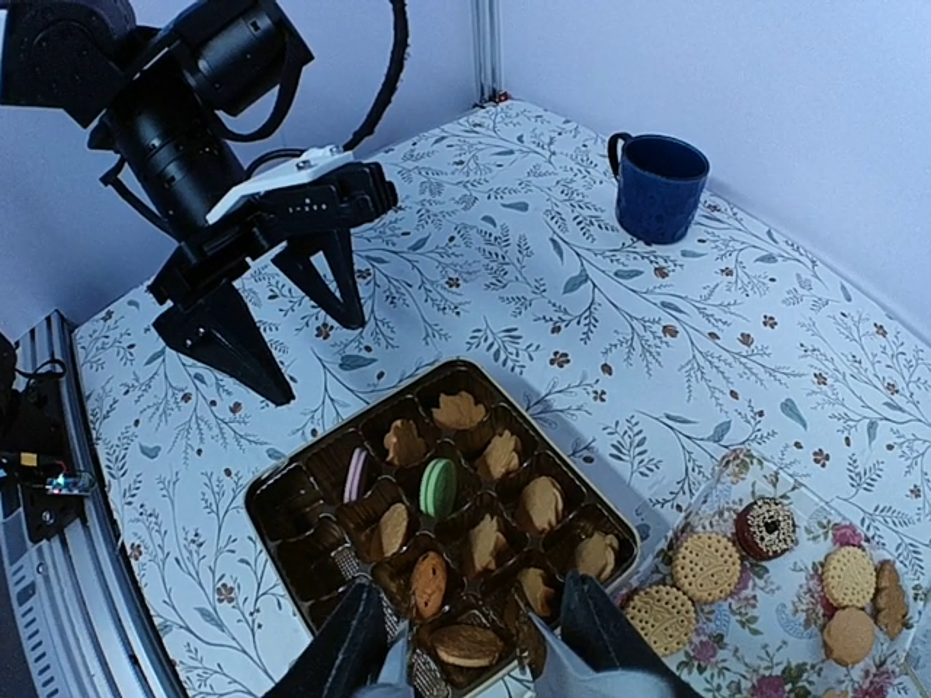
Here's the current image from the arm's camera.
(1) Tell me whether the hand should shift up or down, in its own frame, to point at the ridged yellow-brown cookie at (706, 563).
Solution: Down
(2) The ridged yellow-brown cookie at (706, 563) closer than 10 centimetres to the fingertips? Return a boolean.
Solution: False
